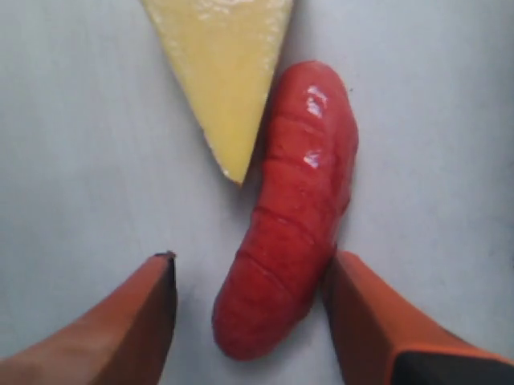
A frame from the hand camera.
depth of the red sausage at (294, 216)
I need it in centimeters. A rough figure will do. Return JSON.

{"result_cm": 11}

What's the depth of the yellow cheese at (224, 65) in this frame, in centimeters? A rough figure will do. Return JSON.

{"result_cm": 10}

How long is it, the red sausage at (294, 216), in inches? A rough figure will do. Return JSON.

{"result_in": 4}

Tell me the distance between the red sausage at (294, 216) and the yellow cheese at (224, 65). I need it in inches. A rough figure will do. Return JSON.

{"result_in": 2}

